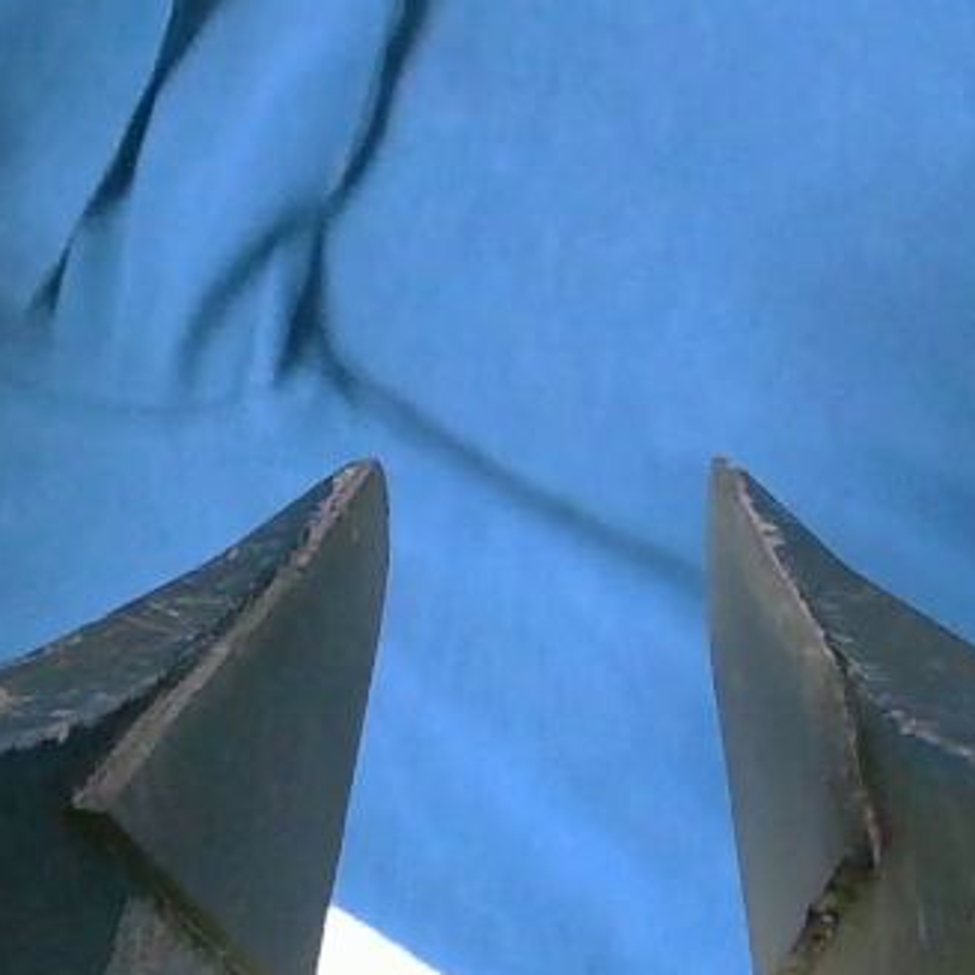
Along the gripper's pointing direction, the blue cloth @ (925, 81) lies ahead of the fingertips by 9.7 cm.
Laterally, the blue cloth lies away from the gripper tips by 6.8 cm right.
